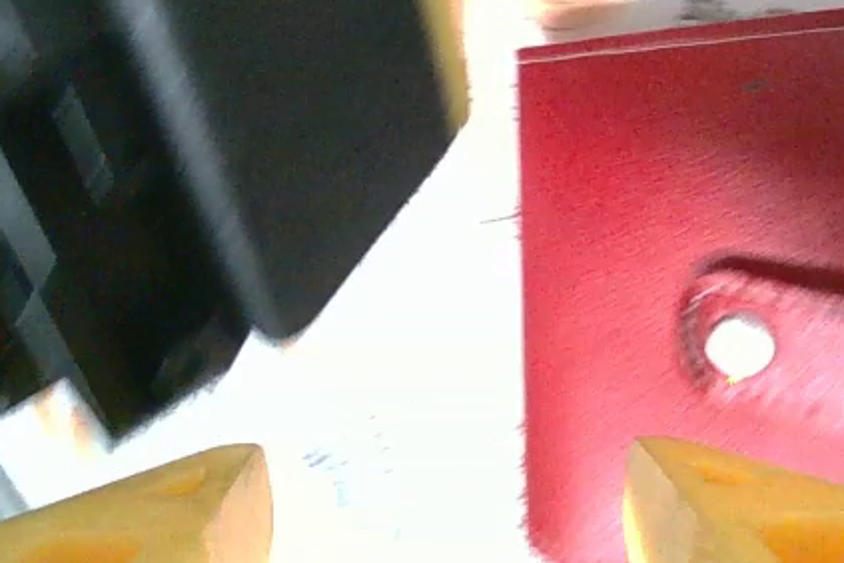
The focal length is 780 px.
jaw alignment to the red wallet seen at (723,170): Right by 1.8 in, up by 0.7 in
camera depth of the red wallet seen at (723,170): 5.0 in
